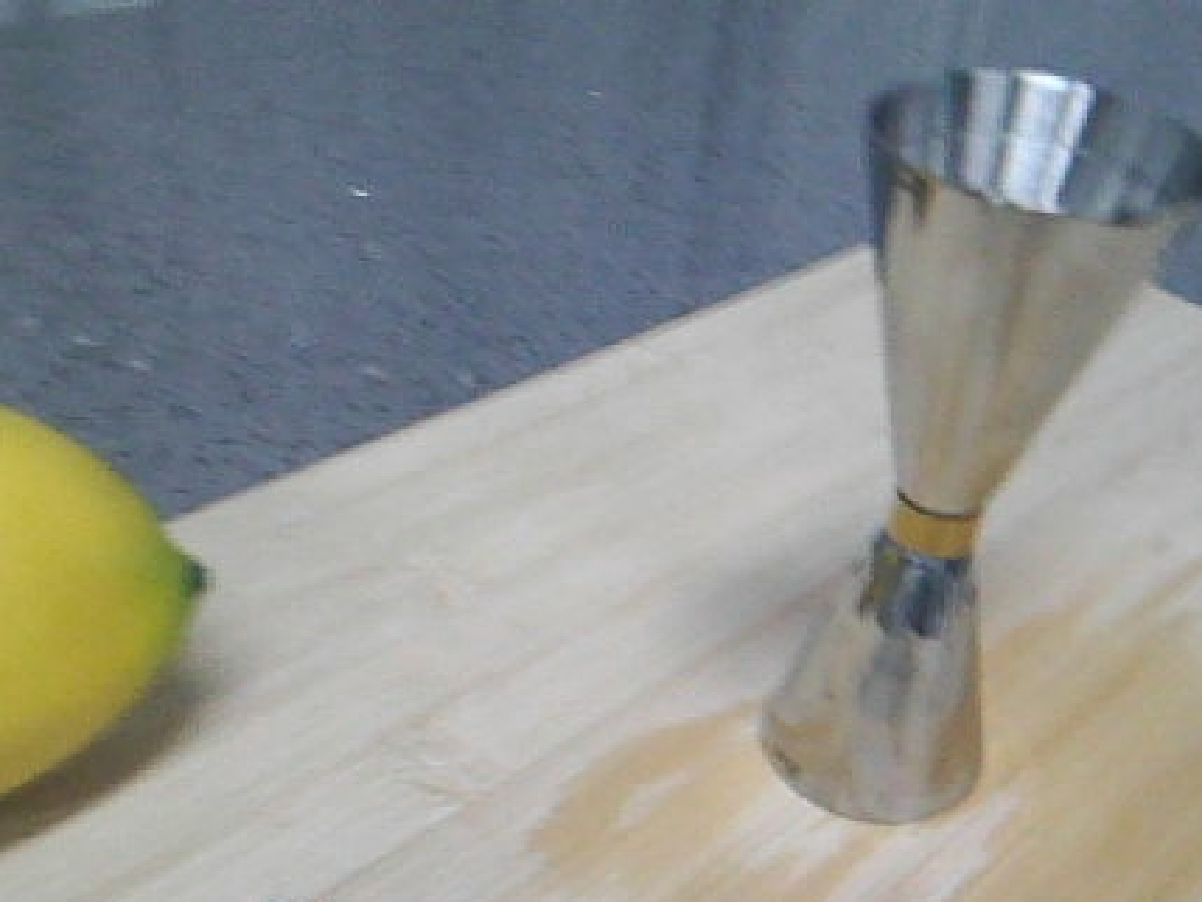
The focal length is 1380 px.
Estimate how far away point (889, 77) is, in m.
0.58
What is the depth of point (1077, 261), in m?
0.17
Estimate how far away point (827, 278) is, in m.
0.40
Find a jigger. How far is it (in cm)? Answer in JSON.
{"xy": [1004, 267], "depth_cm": 16.9}
